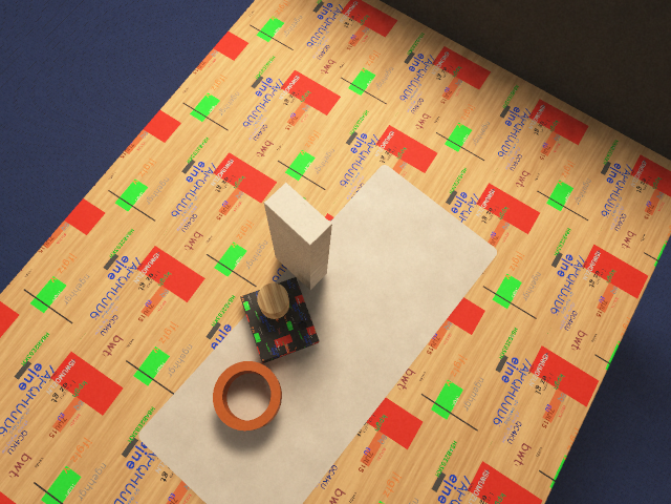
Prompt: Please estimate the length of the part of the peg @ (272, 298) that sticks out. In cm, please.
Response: 4.8

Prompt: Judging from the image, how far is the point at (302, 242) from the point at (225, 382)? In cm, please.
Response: 28.4

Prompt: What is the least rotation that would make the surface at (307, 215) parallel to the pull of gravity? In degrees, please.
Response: 90

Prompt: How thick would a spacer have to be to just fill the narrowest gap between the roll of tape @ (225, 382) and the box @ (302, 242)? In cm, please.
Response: 15.2

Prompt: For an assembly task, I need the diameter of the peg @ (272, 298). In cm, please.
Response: 5.0

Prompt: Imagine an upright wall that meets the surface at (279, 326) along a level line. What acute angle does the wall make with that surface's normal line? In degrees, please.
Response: 0

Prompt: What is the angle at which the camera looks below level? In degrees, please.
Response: 72

